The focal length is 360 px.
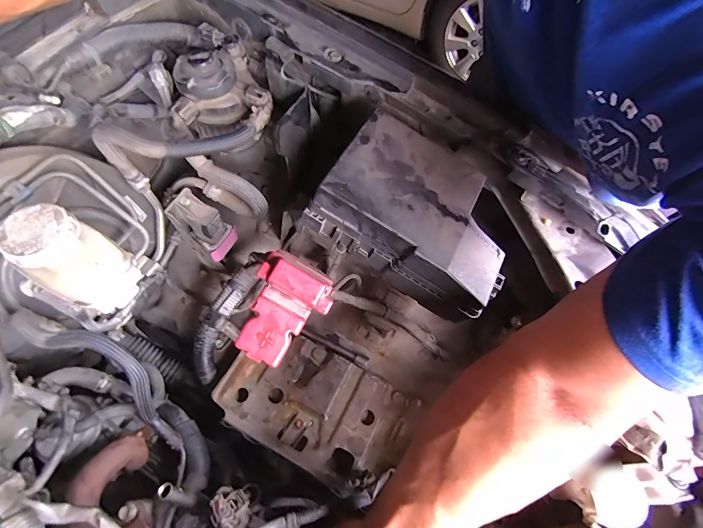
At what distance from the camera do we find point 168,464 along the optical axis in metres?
0.515

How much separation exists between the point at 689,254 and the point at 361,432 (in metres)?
0.418

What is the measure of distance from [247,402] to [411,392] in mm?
237

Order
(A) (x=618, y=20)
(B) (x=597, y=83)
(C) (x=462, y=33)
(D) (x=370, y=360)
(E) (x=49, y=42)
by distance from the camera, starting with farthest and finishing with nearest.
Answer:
(C) (x=462, y=33), (D) (x=370, y=360), (E) (x=49, y=42), (B) (x=597, y=83), (A) (x=618, y=20)

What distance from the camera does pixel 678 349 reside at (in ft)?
0.644

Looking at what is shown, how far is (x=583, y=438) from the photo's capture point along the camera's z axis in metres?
0.258

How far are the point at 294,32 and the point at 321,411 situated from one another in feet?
1.581

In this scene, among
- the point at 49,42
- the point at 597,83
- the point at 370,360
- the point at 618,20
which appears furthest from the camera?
the point at 370,360

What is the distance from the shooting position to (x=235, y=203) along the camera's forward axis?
0.497 meters

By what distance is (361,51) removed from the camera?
1.334 feet

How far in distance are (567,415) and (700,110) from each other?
209mm

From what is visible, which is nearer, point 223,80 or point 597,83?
point 597,83

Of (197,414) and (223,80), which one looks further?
(197,414)

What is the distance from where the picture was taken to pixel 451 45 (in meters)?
1.941

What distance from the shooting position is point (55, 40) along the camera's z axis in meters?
0.381

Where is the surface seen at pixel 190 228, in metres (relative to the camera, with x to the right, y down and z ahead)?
(-0.232, -0.051, 0.513)

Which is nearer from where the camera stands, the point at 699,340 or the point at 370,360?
the point at 699,340

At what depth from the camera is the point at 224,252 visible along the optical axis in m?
0.522

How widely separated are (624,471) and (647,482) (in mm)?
17

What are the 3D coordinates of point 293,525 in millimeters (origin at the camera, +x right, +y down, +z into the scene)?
(-56, 253, 344)

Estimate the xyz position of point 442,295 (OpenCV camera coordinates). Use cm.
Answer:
(9.9, 3.5, 38.7)

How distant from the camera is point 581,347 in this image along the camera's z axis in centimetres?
24.5

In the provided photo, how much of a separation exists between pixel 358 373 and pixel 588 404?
325 mm
